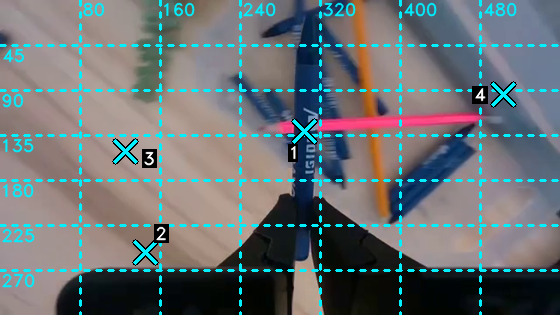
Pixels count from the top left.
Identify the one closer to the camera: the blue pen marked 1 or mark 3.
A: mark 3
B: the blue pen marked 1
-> B: the blue pen marked 1
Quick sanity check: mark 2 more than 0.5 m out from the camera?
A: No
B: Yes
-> A: No
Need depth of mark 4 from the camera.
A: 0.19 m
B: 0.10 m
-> A: 0.19 m
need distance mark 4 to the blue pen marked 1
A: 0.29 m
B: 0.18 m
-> B: 0.18 m
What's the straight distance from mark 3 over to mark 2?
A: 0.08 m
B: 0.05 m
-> A: 0.08 m
